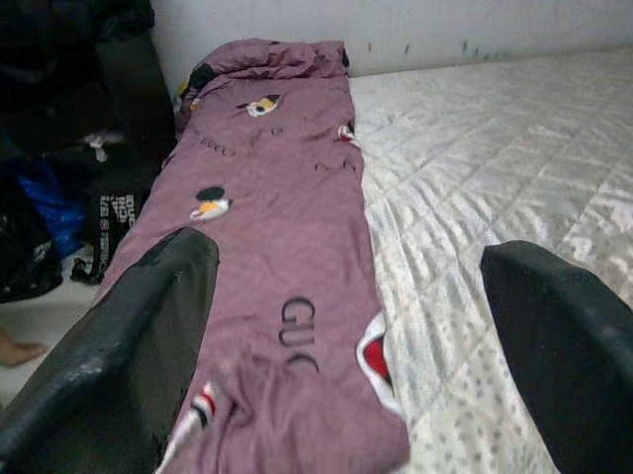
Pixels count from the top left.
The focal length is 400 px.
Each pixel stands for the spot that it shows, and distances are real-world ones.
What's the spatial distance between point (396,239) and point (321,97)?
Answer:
0.617m
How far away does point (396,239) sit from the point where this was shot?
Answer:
Approximately 0.640m.
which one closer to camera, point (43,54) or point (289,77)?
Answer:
Point (43,54), by the look of it.
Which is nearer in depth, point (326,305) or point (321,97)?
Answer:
Pretty sure it's point (326,305).
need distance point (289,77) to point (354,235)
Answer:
0.800m
